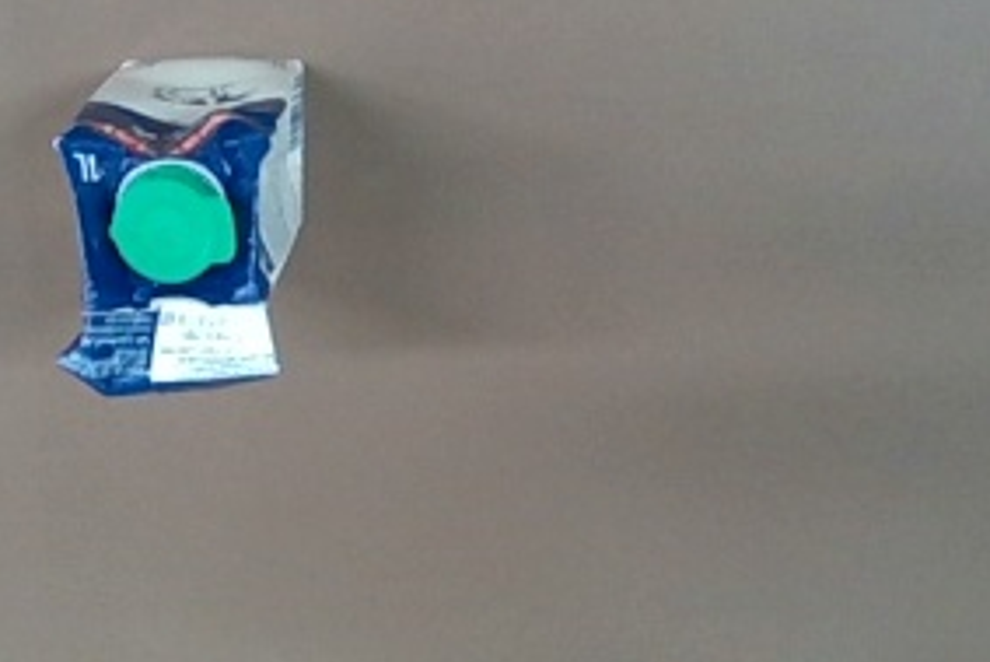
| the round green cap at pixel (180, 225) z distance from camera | 37.2 cm |
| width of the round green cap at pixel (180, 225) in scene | 3.5 cm |
